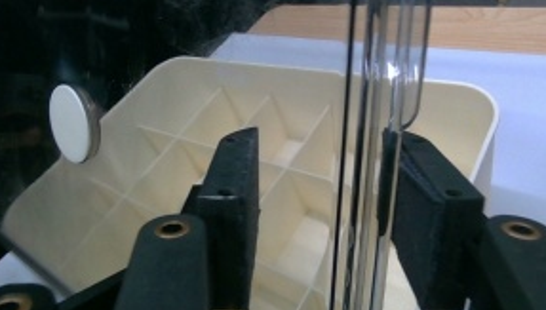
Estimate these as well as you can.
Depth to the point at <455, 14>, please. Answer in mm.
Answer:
approx. 421 mm
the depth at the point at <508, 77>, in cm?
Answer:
approx. 31.6 cm
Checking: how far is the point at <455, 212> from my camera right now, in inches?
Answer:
approx. 2.8 in
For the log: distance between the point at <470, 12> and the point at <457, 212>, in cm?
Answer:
approx. 41.6 cm
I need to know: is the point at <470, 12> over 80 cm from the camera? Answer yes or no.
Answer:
no
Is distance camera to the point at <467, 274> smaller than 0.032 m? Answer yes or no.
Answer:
no
